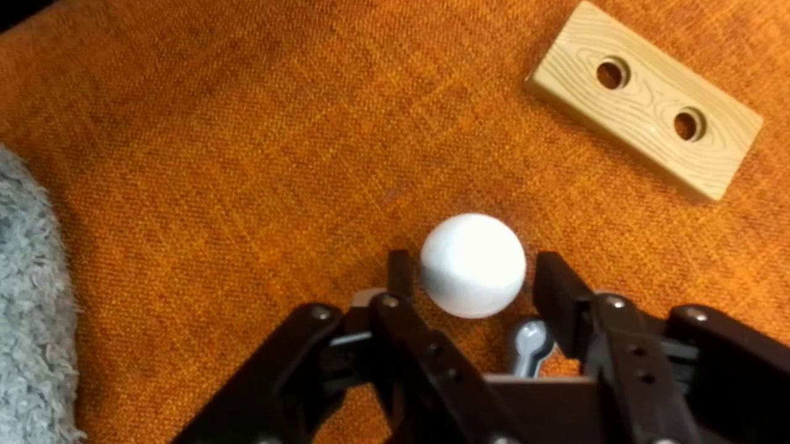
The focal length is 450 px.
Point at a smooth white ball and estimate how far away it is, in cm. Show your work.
Location: (473, 266)
Edge pixels: (467, 213), (478, 318)
Span in the image = √((478 - 467)² + (318 - 213)²) = 106 px
Actual span ≈ 3.7 cm
Distance from the camera = focal length × actual span / span in the image = 450 × 3.7 / 106 = 15.7 cm
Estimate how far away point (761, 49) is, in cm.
19.7
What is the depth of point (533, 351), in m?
0.171
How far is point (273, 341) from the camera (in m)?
0.106
